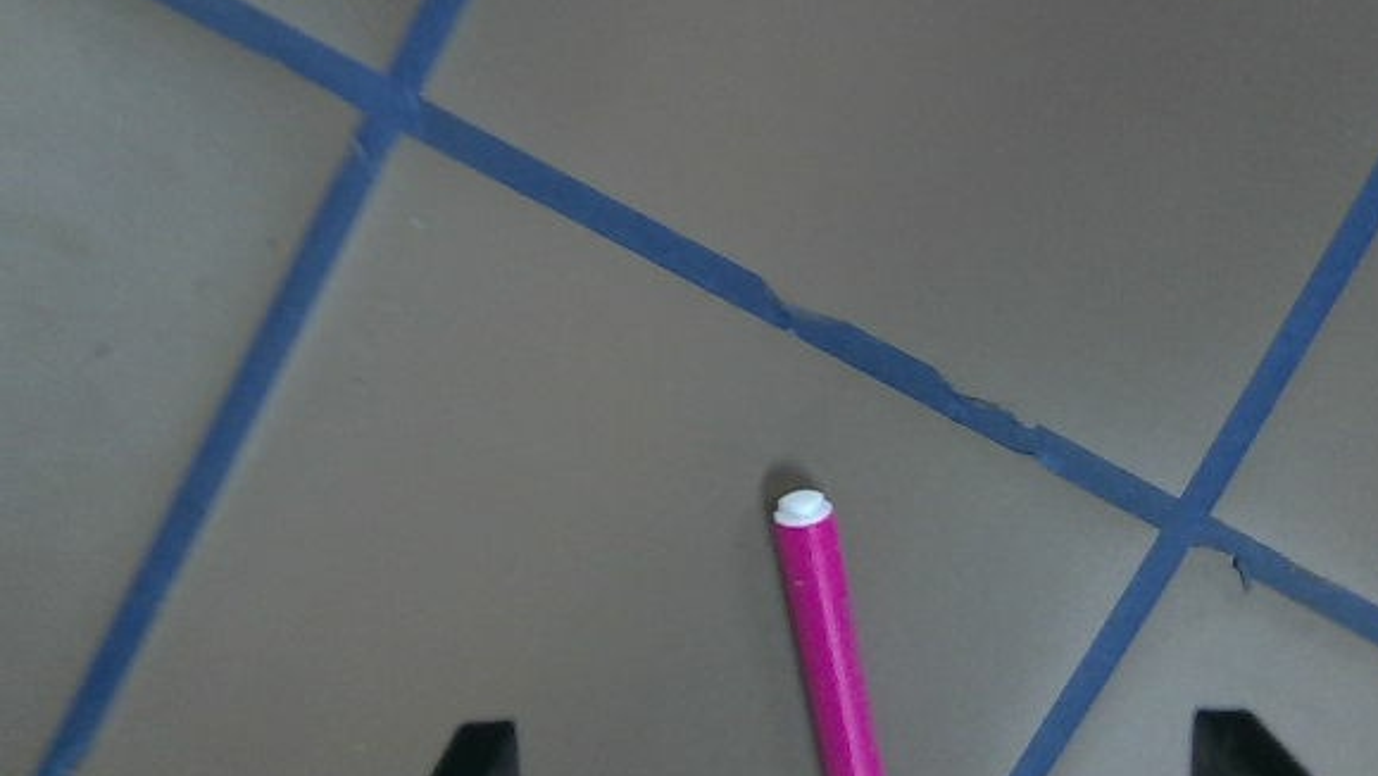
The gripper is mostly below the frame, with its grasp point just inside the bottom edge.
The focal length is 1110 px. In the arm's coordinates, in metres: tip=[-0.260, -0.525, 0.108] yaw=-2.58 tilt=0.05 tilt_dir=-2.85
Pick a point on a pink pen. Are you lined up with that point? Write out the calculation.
Pink pen: at (805, 520)
Where the gripper would land: (786, 498)
Offset right in the picture ≈ 0.004 m
Offset up in the picture ≈ -0.005 m
Picture right, in the arm's axes = (cos(yaw), sin(yaw)) = (cos(-2.58), sin(-2.58)) = (-0.846, -0.533)
Picture up, in the arm's axes = (-sin(yaw), cos(yaw)) = (0.533, -0.846)
Move = offset right × picture right + offset up × picture up = 0.004 × (-0.846, -0.533) + (-0.005) × (0.533, -0.846) = (-0.006, 0.002) m
New position = tip + move = (-0.260, -0.525) + (-0.006, 0.002) = (-0.266, -0.523) m
Distance to move = √((-0.006)² + 0.002²) = 0.006 m
Lined up (within 0.02 m)? 0.006 < 0.02, so yes
